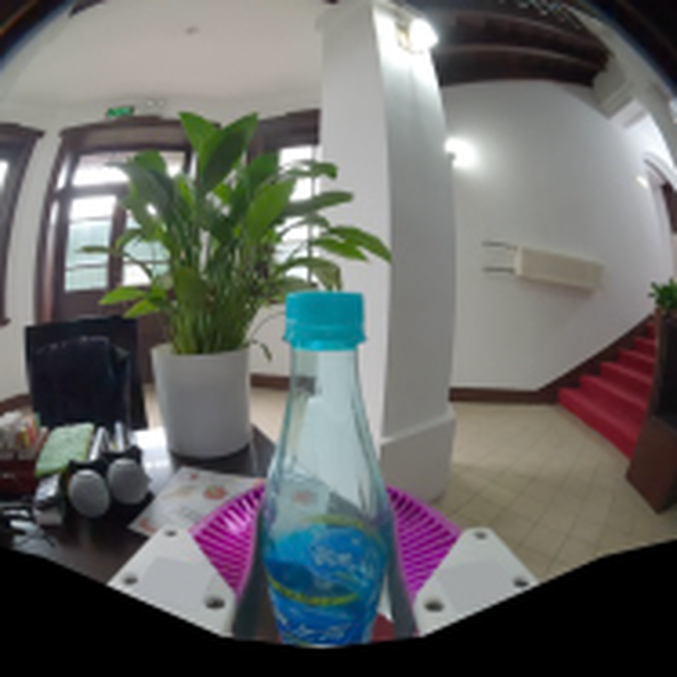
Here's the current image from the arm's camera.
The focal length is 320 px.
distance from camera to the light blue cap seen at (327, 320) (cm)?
9.6 cm
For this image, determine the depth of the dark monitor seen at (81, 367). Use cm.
64.0 cm
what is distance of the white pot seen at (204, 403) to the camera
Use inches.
15.7 in
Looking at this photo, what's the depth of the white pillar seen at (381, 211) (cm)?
101.7 cm
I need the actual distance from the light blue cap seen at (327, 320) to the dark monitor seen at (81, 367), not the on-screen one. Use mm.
881 mm
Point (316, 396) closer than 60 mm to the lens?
no
